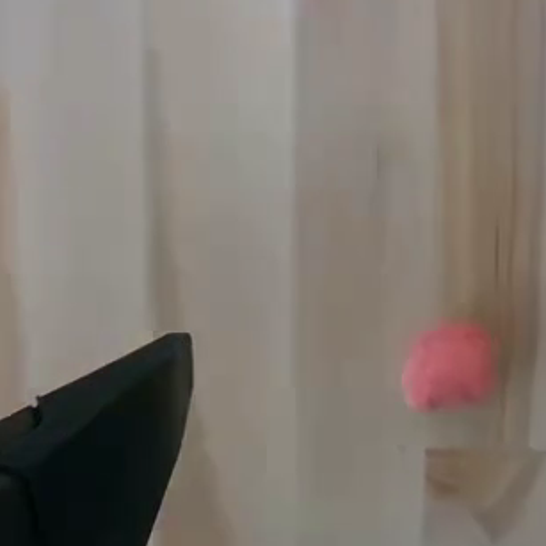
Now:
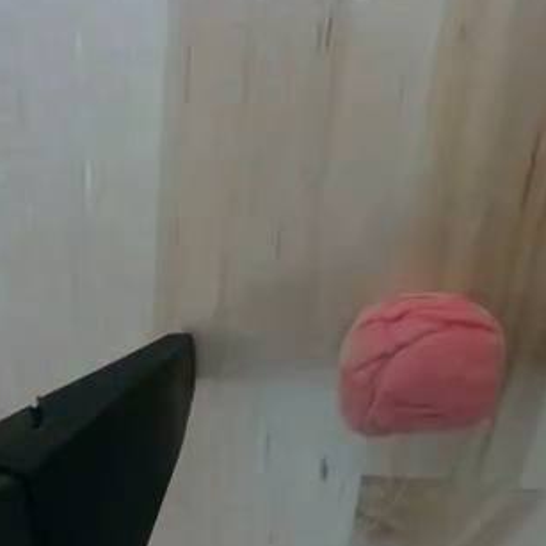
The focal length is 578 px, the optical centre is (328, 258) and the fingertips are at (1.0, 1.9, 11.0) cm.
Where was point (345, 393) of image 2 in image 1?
[408, 394]
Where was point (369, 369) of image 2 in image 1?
[418, 373]
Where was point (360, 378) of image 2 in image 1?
[415, 377]
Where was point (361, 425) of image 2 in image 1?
[420, 413]
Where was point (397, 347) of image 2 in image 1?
[434, 356]
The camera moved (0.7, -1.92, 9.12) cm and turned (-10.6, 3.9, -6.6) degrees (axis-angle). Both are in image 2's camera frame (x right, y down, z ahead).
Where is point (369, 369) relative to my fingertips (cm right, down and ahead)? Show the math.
Same point in image 1: (418, 373)
Lens distortion: small
Corrected for the turn = (418, 373) rotated by (10.6, -3.9, 6.6) degrees = (369, 271)
Disparity in y = 271 − 369 = -98 px
Pixels from centre = 271 − 258 = 13 px
Depth = (focal length × move down − pixels from centre × move ahead) ÷ disparity = (578 × (-1.92) − 13 × 9.12) ÷ (-98) = (-1109.76 − 118.56) ÷ (-98) = -1228.32 ÷ (-98) = 12.5 cm
Right of the camera = (x − centre x) × depth ÷ focal length = (369 − 328) × 12.5 ÷ 578 = 0.9 cm
Down from the camera = (y − centre y) × depth ÷ focal length = (369 − 258) × 12.5 ÷ 578 = 2.4 cm
Offset = (right, down, depth) − fingertips = (0.9, 2.4, 12.5) − (1.0, 1.9, 11.0) = (-0.1, 0.5, 1.5) cm
If I closed now, would that point be between the fingertips? maybe
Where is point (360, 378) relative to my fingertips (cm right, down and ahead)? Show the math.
Same point in image 1: (415, 377)
Lens distortion: small
Corrected for the turn = (415, 377) rotated by (10.6, -3.9, 6.6) degrees = (366, 275)
Disparity in y = 275 − 378 = -103 px
Pixels from centre = 275 − 258 = 17 px
Depth = (focal length × move down − pixels from centre × move ahead) ÷ disparity = (578 × (-1.92) − 17 × 9.12) ÷ (-103) = (-1109.76 − 155.04) ÷ (-103) = -1264.8 ÷ (-103) = 12.3 cm
Right of the camera = (x − centre x) × depth ÷ focal length = (360 − 328) × 12.3 ÷ 578 = 0.7 cm
Down from the camera = (y − centre y) × depth ÷ focal length = (378 − 258) × 12.3 ÷ 578 = 2.6 cm
Offset = (right, down, depth) − fingertips = (0.7, 2.6, 12.3) − (1.0, 1.9, 11.0) = (-0.3, 0.7, 1.3) cm
If I closed now, would that point be between the fingertips? maybe
